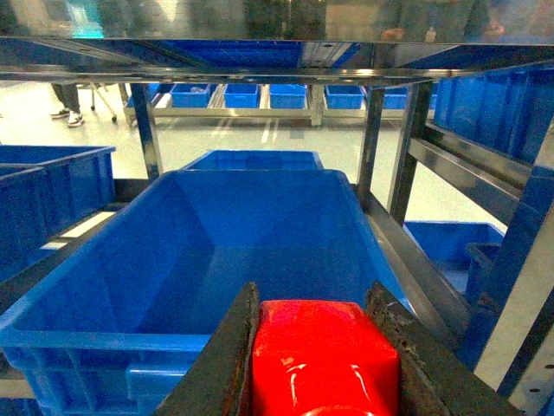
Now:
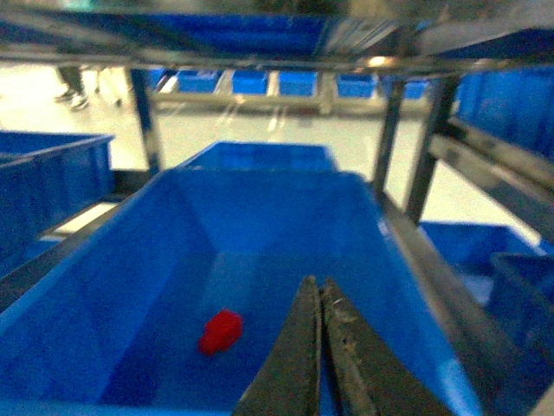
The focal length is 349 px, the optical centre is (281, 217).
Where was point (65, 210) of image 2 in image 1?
[70, 216]
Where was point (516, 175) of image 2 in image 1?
[480, 169]
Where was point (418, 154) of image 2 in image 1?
[399, 157]
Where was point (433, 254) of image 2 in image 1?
[411, 243]
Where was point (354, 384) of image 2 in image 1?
on the gripper
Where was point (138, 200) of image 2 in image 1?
[145, 196]
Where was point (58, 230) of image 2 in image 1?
[63, 236]
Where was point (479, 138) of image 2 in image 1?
[452, 141]
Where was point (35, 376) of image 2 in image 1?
[70, 331]
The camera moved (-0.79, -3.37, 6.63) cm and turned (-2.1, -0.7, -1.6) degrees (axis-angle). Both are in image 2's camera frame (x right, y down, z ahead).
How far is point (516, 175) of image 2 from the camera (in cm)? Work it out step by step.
Same point in image 1: (480, 169)
Lens distortion: small
Corrected for the turn = (480, 169) rotated by (2.1, 0.7, 1.6) degrees = (488, 161)
Shift in x = 488 − 516 = -28 px
Pixels from centre = 488 − 281 = 207 px
Depth = (focal length × move right − pixels from centre × move ahead) ÷ shift = (349 × (-0.79) − 207 × 6.63) ÷ (-28) = (-275.71 − 1372.41) ÷ (-28) = -1648.12 ÷ (-28) = 58.9 cm
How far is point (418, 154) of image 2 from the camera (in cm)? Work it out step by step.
Same point in image 1: (399, 157)
Lens distortion: small
Corrected for the turn = (399, 157) rotated by (2.1, 0.7, 1.6) degrees = (406, 147)
Shift in x = 406 − 418 = -12 px
Pixels from centre = 406 − 281 = 125 px
Depth = (focal length × move right − pixels from centre × move ahead) ÷ shift = (349 × (-0.79) − 125 × 6.63) ÷ (-12) = (-275.71 − 828.75) ÷ (-12) = -1104.46 ÷ (-12) = 92.0 cm
